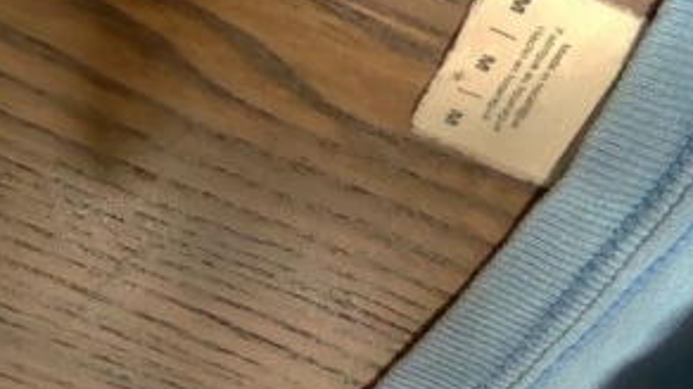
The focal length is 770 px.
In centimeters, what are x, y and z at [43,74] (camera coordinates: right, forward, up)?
(-4.4, 11.2, 1.7)

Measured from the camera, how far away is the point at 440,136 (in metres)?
0.118

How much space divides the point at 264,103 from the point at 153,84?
16mm

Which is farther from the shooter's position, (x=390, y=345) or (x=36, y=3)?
(x=390, y=345)

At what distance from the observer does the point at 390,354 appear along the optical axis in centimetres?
13.7

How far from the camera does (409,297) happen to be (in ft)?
0.431

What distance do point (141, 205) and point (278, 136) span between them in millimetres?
25

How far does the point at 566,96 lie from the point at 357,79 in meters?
0.030

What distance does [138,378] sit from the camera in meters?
0.138

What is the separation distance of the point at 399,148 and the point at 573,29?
0.029m

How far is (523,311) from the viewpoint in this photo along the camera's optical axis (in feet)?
0.434

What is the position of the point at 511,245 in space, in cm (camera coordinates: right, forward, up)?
(2.6, 12.6, -0.8)

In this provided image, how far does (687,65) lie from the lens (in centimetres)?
11.4

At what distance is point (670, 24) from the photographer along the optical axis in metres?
0.111

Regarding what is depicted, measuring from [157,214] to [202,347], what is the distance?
0.028 metres

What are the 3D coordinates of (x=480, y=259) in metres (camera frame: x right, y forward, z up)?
(0.022, 0.128, -0.011)

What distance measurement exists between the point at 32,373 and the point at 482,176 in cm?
8.9

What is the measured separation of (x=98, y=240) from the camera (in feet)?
0.409

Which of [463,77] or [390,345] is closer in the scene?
[463,77]

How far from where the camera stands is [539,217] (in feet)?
0.407
